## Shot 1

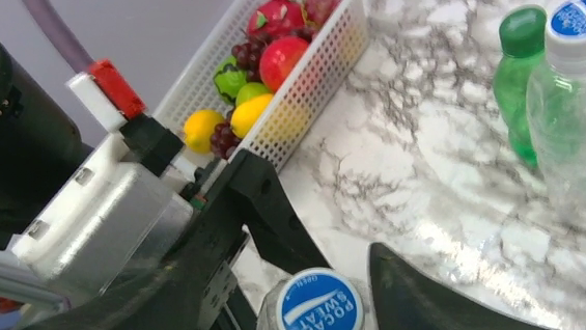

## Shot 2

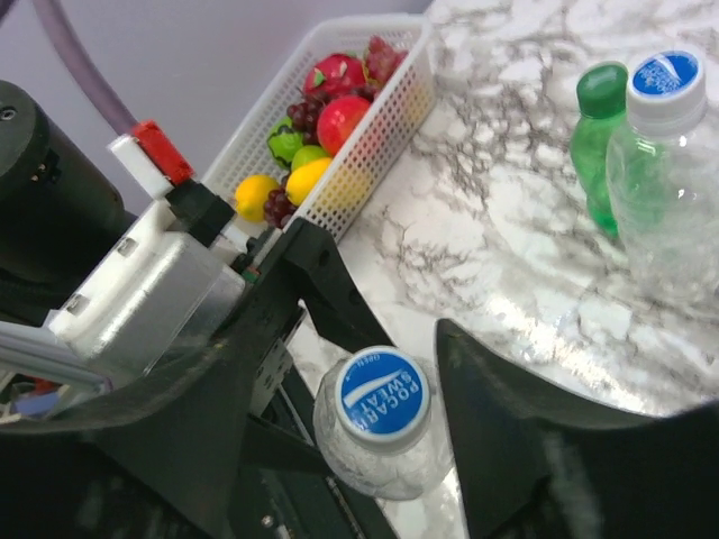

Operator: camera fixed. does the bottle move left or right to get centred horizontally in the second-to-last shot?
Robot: Left
